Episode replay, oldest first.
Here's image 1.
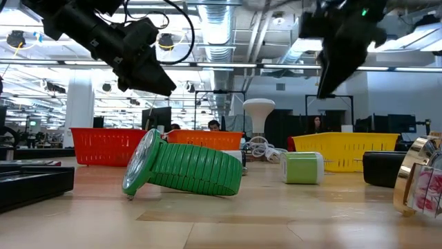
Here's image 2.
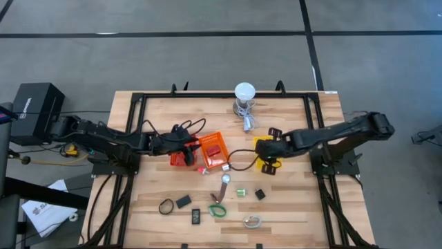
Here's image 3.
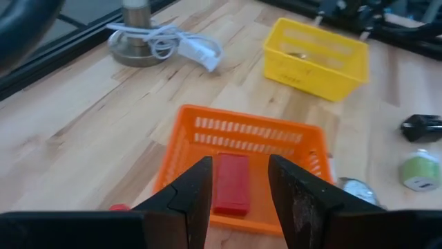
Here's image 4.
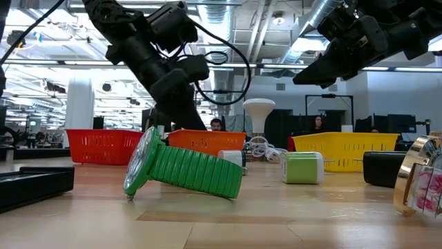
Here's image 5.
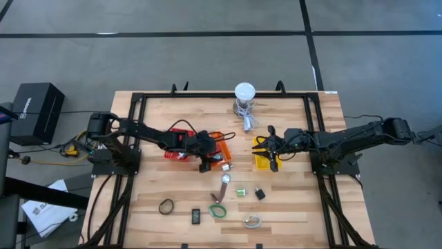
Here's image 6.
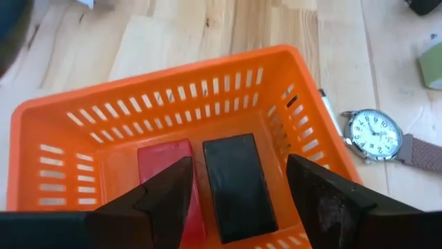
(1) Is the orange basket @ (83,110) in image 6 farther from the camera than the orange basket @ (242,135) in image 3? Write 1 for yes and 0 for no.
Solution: 0
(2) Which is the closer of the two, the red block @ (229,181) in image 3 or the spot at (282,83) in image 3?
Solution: the red block @ (229,181) in image 3
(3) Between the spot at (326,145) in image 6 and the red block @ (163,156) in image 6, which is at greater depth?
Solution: the red block @ (163,156) in image 6
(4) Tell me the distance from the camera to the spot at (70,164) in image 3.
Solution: 24.2 centimeters
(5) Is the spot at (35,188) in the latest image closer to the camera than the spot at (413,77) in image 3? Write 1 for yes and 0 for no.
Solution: 1
